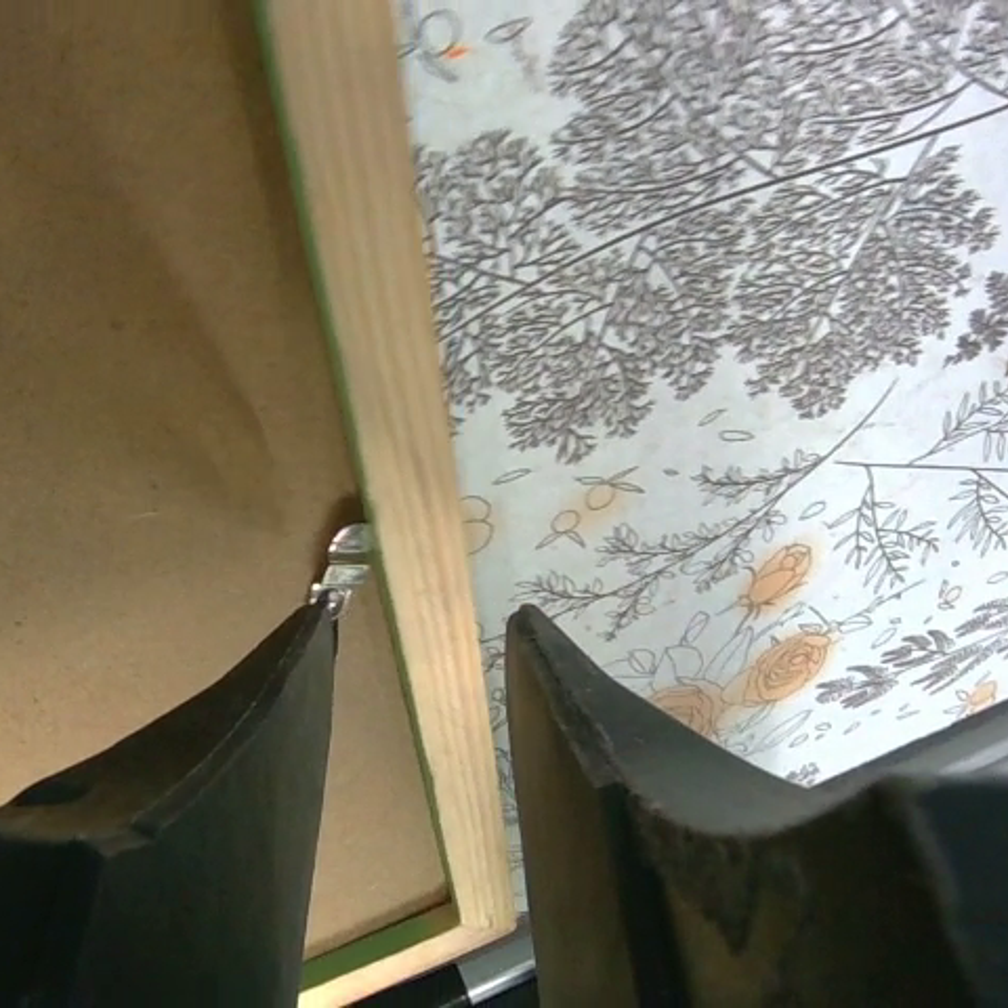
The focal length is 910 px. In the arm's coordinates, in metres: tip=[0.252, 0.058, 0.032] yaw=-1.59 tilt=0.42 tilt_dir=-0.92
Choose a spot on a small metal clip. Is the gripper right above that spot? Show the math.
Small metal clip: at (345, 557)
Going straight down, the gripper lands at: (382, 558)
Offset right in the image ≈ -0.006 m
Offset up in the image ≈ 0.000 m
Image right, in the arm's axes = (cos(yaw), sin(yaw)) = (cos(-1.59), sin(-1.59)) = (-0.019, -1.000)
Image up, in the arm's axes = (-sin(yaw), cos(yaw)) = (1.000, -0.019)
Move = offset right × image right + offset up × image up = -0.006 × (-0.019, -1.000) + 0.000 × (1.000, -0.019) = (0.000, 0.006) m
Target = tip + move = (0.252, 0.058) + (0.000, 0.006) = (0.252, 0.064) m
Length of the move = √(0.000² + 0.006²) = 0.006 m
Lined up (within 0.02 m)? 0.006 < 0.02, so yes
